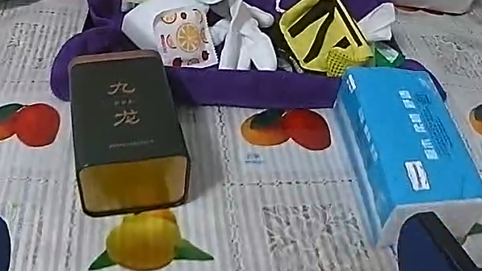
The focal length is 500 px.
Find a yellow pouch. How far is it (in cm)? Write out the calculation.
Position in the image: (322, 35)
Edge pixels: (291, 62), (354, 20)
Size in pixels = √((354 - 291)² + (62 - 20)²) = 76 px
True size ≈ 7.8 cm
Depth = focal length × true size / size in pixels = 500 × 7.8 / 76 = 51.3 cm
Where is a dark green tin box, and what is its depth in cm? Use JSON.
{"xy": [127, 139], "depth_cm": 34.3}
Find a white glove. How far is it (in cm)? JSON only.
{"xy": [245, 39], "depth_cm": 49.5}
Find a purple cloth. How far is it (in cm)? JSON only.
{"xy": [237, 87], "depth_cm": 45.3}
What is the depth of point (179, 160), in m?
0.343
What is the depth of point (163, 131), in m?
0.352
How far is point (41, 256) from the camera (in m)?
0.329
